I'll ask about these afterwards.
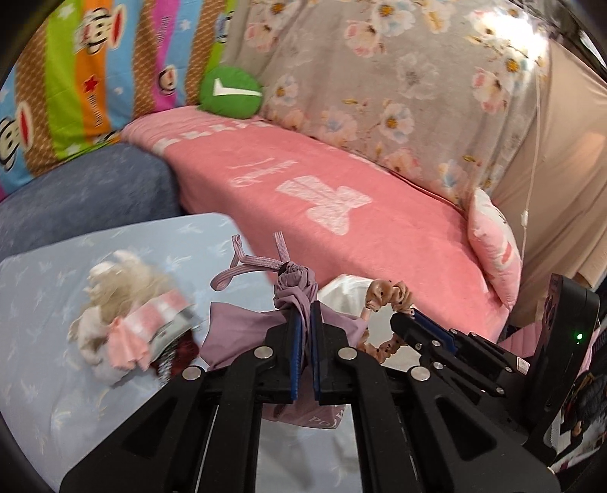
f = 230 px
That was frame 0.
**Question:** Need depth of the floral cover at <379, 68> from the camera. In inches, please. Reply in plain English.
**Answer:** The photo places the floral cover at <379, 68> at a depth of 29 inches.

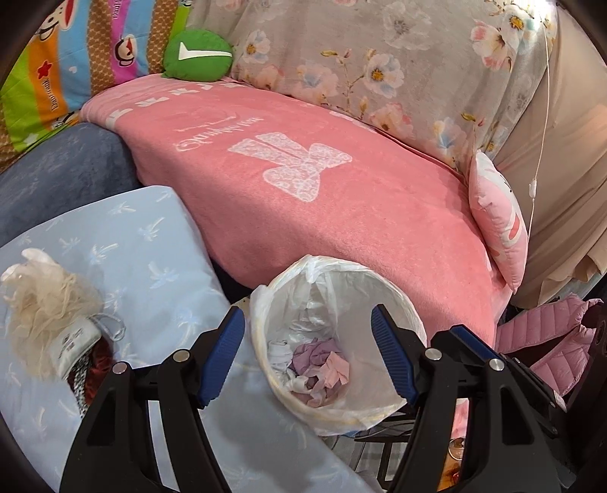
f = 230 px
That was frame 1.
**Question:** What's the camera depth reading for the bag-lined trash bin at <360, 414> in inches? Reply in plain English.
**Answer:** The estimated depth of the bag-lined trash bin at <360, 414> from the camera is 8 inches.

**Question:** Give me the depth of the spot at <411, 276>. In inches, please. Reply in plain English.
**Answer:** By my estimate, the spot at <411, 276> is 14 inches from the camera.

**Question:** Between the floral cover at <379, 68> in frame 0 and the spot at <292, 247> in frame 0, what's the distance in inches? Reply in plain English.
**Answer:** Going straight from the floral cover at <379, 68> in frame 0 to the spot at <292, 247> in frame 0 covers 33 inches.

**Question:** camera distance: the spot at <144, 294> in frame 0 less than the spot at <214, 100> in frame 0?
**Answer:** Yes

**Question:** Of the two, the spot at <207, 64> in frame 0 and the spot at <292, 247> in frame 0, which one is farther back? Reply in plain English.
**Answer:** As for the spot at <207, 64> in frame 0 and the spot at <292, 247> in frame 0, the farther away is the spot at <207, 64> in frame 0.

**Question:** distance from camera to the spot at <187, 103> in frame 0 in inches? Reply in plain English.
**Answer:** The spot at <187, 103> in frame 0 appears at a camera distance of 36 inches.

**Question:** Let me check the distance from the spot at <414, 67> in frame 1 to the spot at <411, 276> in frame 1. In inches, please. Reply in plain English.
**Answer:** The direct distance between the spot at <414, 67> in frame 1 and the spot at <411, 276> in frame 1 works out to 29 inches.

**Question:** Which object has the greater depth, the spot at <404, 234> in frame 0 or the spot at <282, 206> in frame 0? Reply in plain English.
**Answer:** Looking at the spot at <404, 234> in frame 0 and the spot at <282, 206> in frame 0, the one further back is the spot at <404, 234> in frame 0.

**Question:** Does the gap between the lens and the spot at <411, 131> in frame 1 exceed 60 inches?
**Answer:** No

